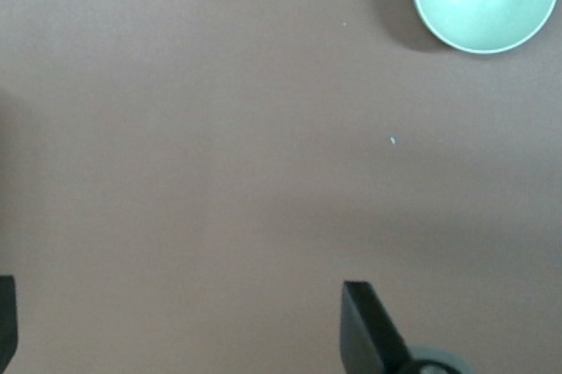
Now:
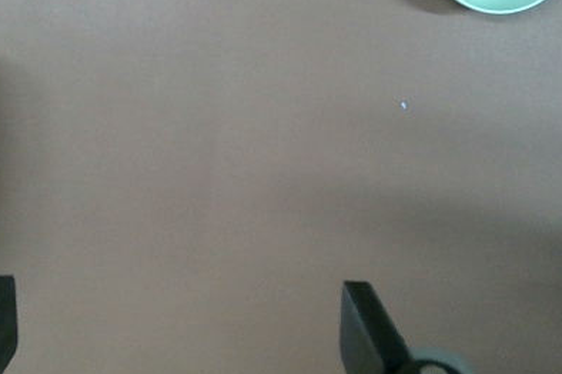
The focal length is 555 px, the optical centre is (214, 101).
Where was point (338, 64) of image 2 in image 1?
[329, 100]
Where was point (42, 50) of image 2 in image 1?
[40, 84]
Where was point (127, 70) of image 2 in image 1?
[124, 104]
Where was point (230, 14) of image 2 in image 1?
[224, 51]
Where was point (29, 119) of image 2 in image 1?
[26, 150]
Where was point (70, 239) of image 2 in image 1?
[64, 270]
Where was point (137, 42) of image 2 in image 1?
[134, 76]
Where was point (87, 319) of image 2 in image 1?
[80, 351]
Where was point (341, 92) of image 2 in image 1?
[332, 127]
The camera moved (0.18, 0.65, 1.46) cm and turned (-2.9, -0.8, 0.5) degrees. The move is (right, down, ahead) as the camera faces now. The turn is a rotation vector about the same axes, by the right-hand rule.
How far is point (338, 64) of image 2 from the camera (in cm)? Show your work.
Same point in image 1: (329, 100)
Lens distortion: small
Without the rotation = (329, 100) rotated by (2.9, 0.8, -0.5) degrees = (337, 71)
Shift in y = 71 − 64 = 7 px, too small to triangulate
Depth ≈ 56.7 cm
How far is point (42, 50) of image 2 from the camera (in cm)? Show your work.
Same point in image 1: (40, 84)
Lens distortion: small
Without the rotation = (40, 84) rotated by (2.9, 0.8, -0.5) degrees = (48, 57)
Shift in y = 57 − 50 = 7 px, too small to triangulate
Depth ≈ 58.7 cm
